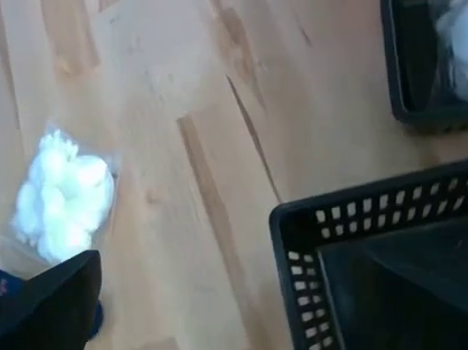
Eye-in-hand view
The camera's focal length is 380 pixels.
For alignment with the larger black lattice basket at (362,217), the direction of travel is right.
